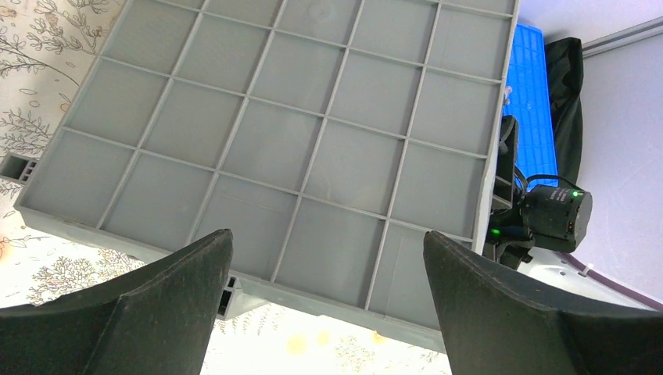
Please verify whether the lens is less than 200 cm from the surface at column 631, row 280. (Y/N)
Y
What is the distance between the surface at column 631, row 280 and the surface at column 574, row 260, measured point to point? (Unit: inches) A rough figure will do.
19
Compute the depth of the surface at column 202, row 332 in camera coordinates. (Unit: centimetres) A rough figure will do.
12
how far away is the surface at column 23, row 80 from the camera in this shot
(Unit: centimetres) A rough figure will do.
30
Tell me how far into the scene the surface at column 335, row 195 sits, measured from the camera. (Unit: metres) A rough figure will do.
0.20
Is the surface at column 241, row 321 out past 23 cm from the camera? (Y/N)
Y
